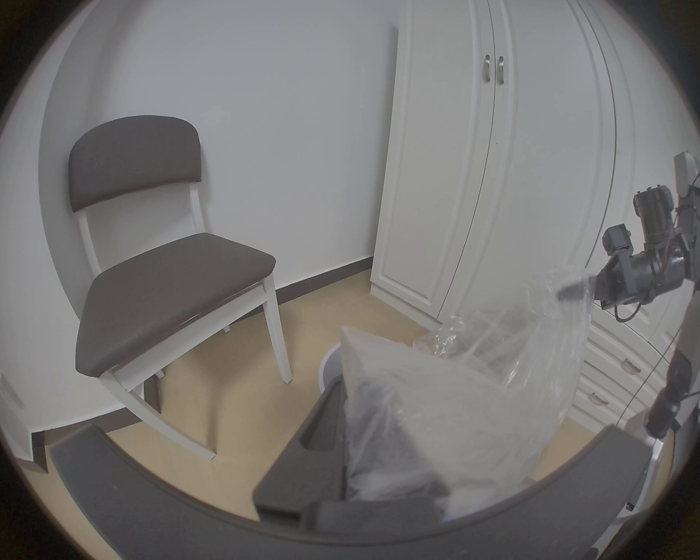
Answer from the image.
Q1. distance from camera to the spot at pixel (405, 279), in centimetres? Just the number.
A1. 84.2

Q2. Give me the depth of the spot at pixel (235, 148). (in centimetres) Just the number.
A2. 48.6

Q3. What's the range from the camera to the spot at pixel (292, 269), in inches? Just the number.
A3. 34.9

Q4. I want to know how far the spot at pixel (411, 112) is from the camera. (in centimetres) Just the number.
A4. 54.5

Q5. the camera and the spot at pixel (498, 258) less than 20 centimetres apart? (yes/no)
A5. No

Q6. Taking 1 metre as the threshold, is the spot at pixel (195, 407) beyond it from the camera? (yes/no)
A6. No

